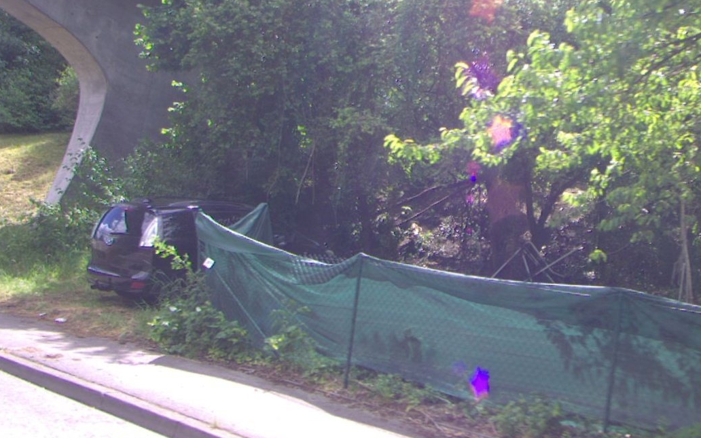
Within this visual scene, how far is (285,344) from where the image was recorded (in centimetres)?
699

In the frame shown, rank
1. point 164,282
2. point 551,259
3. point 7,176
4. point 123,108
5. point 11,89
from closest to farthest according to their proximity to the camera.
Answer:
point 164,282 < point 551,259 < point 123,108 < point 7,176 < point 11,89

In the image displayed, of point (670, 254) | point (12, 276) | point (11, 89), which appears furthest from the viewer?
point (11, 89)

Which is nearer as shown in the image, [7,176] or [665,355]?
[665,355]

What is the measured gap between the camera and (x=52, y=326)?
9.45 m

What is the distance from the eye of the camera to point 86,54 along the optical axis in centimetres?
1845

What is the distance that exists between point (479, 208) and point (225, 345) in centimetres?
1176

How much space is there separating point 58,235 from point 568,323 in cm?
1115

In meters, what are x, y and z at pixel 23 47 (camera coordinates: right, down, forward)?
(-13.11, -6.68, 30.77)

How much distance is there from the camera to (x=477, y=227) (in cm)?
1816

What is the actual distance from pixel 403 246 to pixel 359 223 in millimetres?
1767

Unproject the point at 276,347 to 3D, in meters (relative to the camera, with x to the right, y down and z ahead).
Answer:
(-0.72, 1.25, 6.88)

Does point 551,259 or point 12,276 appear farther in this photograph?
point 551,259

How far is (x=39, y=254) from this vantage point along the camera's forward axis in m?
14.1

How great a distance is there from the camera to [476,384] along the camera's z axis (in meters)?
6.25

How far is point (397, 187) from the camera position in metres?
20.7

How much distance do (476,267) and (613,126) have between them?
947cm

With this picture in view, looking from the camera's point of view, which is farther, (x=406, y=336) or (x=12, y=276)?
(x=12, y=276)

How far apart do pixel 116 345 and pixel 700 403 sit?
21.5 ft

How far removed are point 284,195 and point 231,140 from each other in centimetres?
275

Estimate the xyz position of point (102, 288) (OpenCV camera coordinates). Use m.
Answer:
(-3.68, 1.05, 10.87)

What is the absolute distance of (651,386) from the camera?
5.10 m

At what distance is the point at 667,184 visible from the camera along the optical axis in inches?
288
